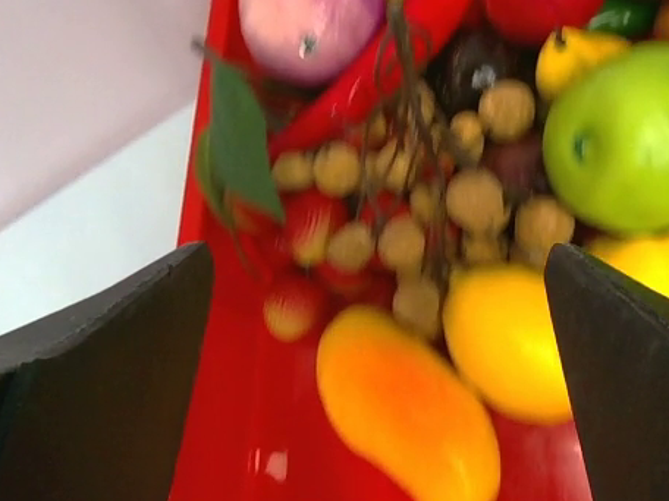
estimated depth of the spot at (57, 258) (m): 0.373
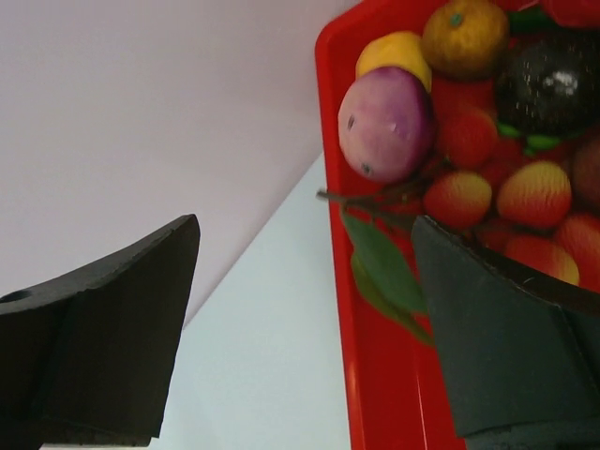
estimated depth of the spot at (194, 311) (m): 0.433
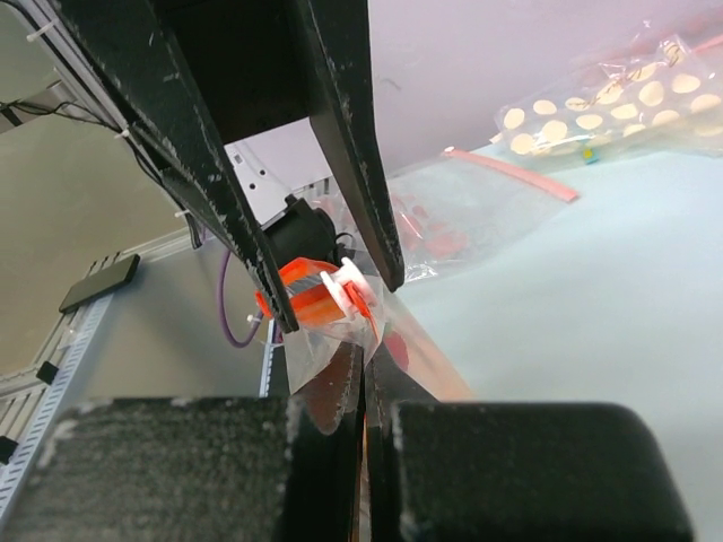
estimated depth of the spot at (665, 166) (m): 0.521
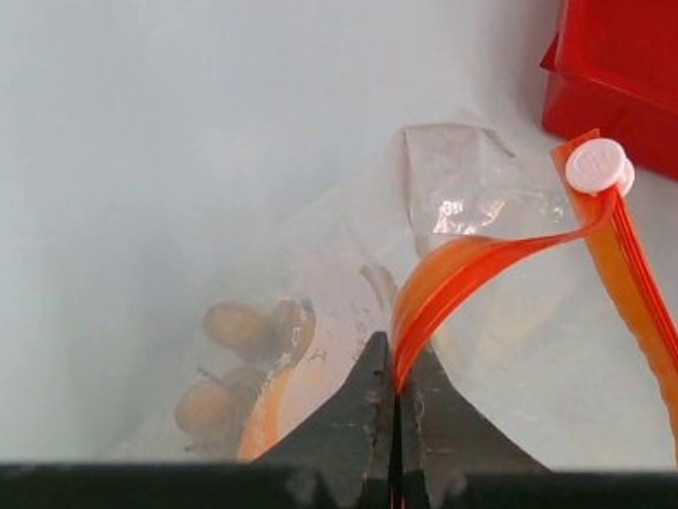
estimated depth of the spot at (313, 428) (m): 0.092
